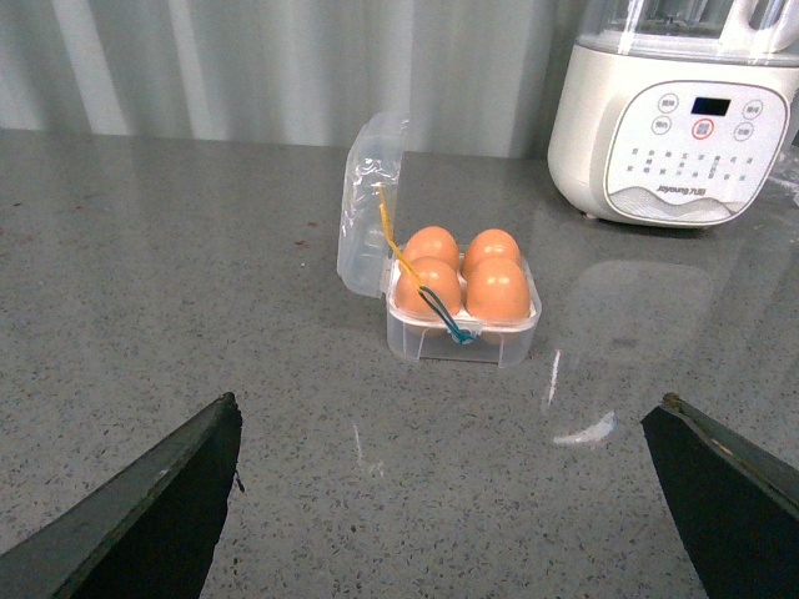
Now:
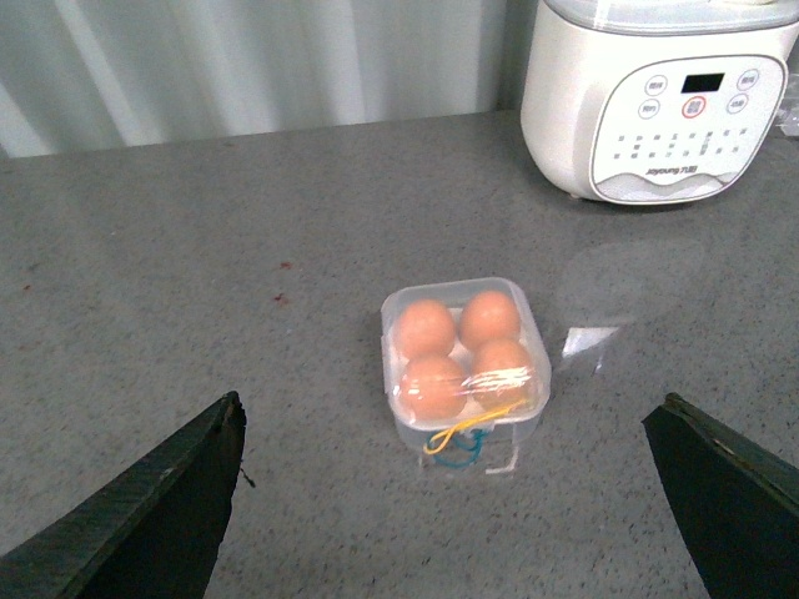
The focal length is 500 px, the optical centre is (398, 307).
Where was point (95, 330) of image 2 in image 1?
[128, 242]
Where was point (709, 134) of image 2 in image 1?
[717, 158]
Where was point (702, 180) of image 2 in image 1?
[710, 205]
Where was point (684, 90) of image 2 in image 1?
[694, 111]
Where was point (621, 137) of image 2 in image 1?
[634, 150]
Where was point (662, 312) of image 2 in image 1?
[662, 301]
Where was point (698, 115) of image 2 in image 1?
[707, 137]
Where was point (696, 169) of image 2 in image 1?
[704, 192]
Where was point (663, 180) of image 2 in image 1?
[673, 199]
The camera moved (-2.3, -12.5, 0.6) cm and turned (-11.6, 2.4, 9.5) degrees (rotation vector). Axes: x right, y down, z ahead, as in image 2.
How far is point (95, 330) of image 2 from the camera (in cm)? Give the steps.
In image 1: (128, 242)
Lens distortion: small
Corrected for the turn = (128, 242) rotated by (11.6, -2.4, -9.5) degrees = (73, 184)
Disparity in y = 184 - 330 = -146 px
Pixels from centre = 184 - 307 = -123 px
Depth = (focal length * move down - pixels from centre * move ahead) / disparity = (500 * (-12.5) - (-123) * 0.6) / (-146) = (-6250 - (-73.8)) / (-146) = -6176.2 / (-146) = 42.3 cm
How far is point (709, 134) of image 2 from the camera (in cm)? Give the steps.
In image 1: (717, 158)
Lens distortion: small
Corrected for the turn = (717, 158) rotated by (11.6, -2.4, -9.5) degrees = (678, -10)
Disparity in y = -10 - 134 = -144 px
Pixels from centre = -10 - 307 = -317 px
Depth = (focal length * move down - pixels from centre * move ahead) / disparity = (500 * (-12.5) - (-317) * 0.6) / (-144) = (-6250 - (-190.2)) / (-144) = -6059.8 / (-144) = 42.1 cm
